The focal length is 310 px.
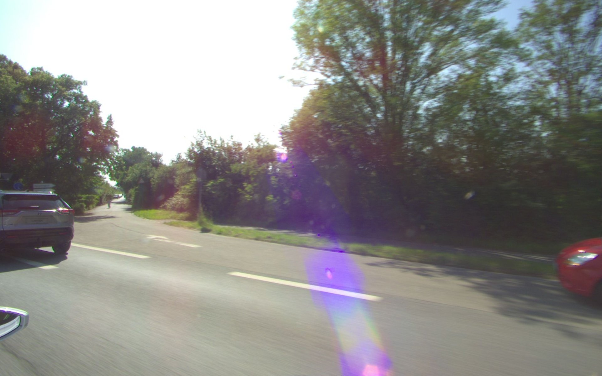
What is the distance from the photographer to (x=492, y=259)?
25.7ft

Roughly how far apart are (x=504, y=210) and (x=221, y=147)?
18.9m

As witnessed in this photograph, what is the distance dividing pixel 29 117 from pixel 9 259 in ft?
86.2

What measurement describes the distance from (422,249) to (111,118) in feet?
98.5

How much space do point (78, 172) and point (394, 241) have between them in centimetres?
3214

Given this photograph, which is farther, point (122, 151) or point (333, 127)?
point (122, 151)

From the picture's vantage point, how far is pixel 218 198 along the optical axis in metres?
21.2

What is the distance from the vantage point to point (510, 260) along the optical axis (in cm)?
764

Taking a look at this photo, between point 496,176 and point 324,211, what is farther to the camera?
point 324,211

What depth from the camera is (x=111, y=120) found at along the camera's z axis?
94.6 feet

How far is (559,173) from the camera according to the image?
10963 mm

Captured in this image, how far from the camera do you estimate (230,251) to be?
9076 millimetres

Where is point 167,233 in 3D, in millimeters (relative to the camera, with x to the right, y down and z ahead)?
(-5928, 1686, 13661)

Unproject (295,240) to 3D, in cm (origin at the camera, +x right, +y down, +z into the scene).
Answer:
(-21, 168, 1152)

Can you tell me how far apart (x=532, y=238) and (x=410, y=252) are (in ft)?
15.9

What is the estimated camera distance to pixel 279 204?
17.8 meters

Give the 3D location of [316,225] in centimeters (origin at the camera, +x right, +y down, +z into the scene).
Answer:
(79, 158, 1585)

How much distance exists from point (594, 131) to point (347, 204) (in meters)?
8.88

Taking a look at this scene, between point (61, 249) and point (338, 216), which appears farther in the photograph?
point (338, 216)

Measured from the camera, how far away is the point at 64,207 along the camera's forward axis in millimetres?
7498

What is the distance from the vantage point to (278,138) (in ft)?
54.4

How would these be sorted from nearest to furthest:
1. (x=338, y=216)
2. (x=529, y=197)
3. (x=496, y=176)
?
(x=529, y=197)
(x=496, y=176)
(x=338, y=216)

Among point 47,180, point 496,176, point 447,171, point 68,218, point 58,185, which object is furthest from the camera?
point 47,180
